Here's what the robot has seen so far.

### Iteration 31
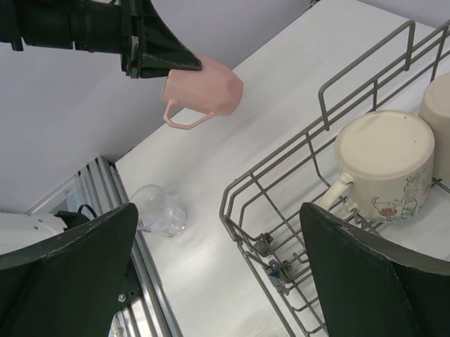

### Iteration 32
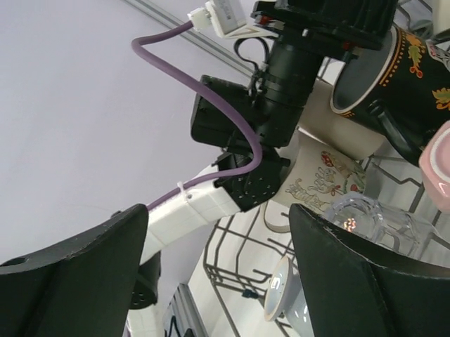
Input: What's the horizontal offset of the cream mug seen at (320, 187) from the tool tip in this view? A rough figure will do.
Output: 13 cm to the right
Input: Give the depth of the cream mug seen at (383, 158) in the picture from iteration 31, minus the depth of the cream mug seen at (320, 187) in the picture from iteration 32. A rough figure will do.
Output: -6 cm
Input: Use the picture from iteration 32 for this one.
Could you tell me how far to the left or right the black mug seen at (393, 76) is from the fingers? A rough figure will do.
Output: 17 cm to the right
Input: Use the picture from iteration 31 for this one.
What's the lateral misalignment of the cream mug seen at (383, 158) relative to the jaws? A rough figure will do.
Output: 18 cm to the right
